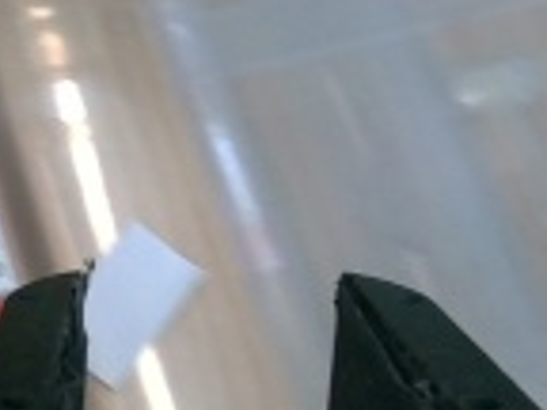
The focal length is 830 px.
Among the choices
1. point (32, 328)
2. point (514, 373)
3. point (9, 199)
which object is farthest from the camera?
point (514, 373)

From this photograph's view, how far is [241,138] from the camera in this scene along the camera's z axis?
312 millimetres

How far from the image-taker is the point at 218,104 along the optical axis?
0.315 metres

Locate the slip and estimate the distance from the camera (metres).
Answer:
(138, 301), 0.277 metres

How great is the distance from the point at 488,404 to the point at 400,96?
0.880ft

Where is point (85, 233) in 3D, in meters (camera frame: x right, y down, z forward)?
(-0.066, 0.010, 0.281)

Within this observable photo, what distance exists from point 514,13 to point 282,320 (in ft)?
0.556

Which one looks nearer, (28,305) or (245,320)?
(28,305)

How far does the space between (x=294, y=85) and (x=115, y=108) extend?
70mm

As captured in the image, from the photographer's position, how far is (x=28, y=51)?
0.989ft

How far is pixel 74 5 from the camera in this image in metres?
0.314

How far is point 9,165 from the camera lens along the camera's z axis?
0.283 metres

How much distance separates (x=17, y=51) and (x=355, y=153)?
132mm

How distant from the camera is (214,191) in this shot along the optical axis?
30.1 centimetres

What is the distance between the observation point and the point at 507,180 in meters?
0.338

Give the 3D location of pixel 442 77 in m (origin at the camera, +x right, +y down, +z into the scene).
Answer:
(0.064, -0.049, 0.346)

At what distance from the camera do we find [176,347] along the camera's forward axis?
0.906 feet
